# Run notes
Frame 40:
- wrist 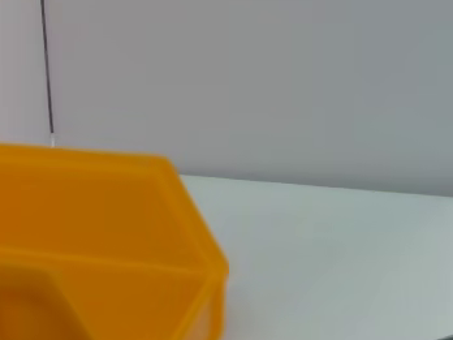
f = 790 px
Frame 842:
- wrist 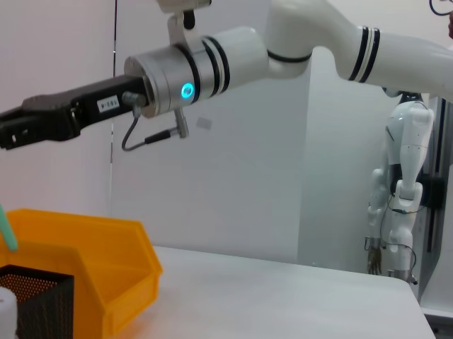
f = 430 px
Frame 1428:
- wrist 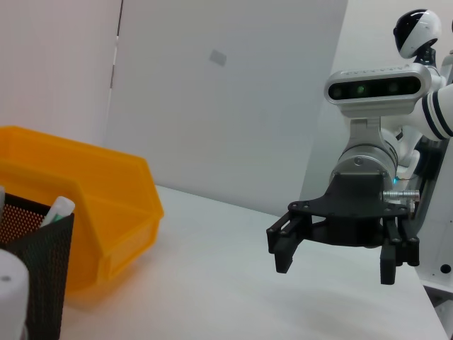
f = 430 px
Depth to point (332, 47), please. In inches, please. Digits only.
29.6
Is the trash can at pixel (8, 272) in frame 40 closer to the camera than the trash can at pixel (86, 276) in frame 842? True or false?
True
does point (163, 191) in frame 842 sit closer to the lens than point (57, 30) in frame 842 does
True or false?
False
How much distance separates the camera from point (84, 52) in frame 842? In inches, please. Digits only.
31.3
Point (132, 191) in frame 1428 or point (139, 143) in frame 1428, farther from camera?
point (139, 143) in frame 1428
